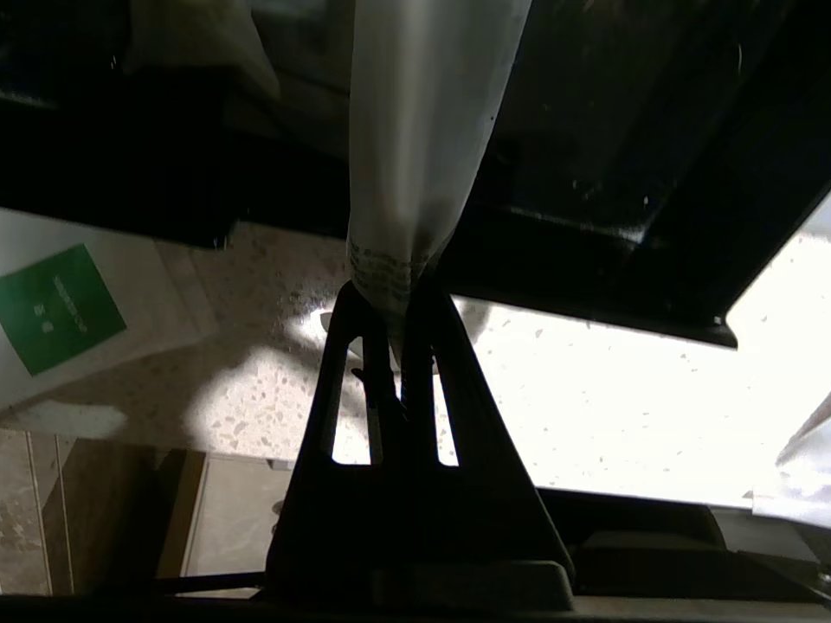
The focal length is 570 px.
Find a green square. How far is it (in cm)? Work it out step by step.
Location: (57, 314)
Edges: (4, 331), (103, 282)
Size in the image = √((103 − 4)² + (331 − 282)²) = 110 px
Actual size ≈ 2.8 cm
Distance from the camera = focal length × actual size / size in the image = 570 × 2.8 / 110 = 14.5 cm
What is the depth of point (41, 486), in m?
0.62
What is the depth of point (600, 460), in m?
0.23
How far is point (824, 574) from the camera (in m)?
0.41
